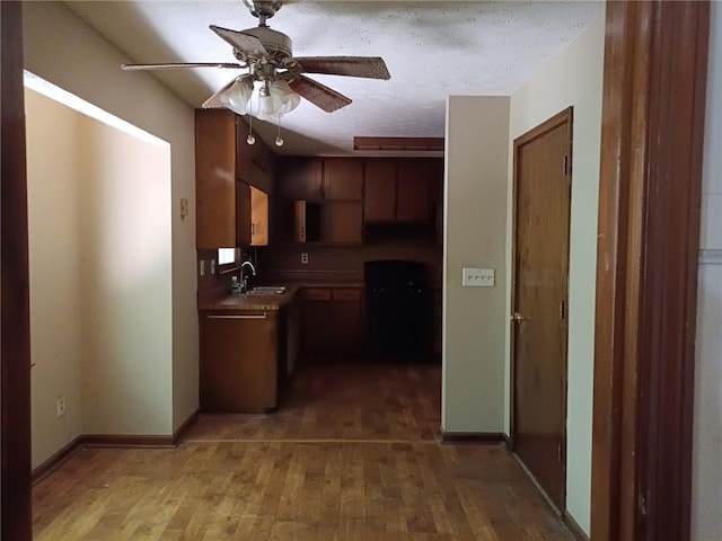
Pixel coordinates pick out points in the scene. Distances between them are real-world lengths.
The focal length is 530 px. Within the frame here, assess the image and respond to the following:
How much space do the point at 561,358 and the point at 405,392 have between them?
2415 mm

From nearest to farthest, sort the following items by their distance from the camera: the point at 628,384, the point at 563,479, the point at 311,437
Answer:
1. the point at 628,384
2. the point at 563,479
3. the point at 311,437

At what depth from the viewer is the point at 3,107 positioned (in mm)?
779

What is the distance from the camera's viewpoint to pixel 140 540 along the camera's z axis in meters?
2.44

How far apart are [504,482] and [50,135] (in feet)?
11.0

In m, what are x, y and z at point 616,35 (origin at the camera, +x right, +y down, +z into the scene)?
(0.37, -0.34, 0.77)

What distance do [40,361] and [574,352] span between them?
292 cm

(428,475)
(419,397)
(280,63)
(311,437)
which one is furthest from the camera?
(419,397)

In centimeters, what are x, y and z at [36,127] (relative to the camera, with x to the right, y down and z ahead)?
(-182, -80, 297)

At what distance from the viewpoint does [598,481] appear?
814mm

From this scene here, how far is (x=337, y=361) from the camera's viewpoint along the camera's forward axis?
243 inches

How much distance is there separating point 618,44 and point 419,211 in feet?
18.5

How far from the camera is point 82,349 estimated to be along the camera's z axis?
3514 mm

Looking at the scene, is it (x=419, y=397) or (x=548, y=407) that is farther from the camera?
(x=419, y=397)

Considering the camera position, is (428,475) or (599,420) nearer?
(599,420)

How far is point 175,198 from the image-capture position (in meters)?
3.56

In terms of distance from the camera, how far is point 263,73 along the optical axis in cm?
228

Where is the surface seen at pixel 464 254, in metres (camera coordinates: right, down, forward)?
(0.70, -0.11, 3.60)

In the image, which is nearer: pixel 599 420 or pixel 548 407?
pixel 599 420

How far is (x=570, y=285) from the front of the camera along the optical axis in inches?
101

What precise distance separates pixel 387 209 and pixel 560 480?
418cm

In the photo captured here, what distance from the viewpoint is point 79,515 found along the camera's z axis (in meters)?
2.65

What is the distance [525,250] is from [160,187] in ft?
7.77
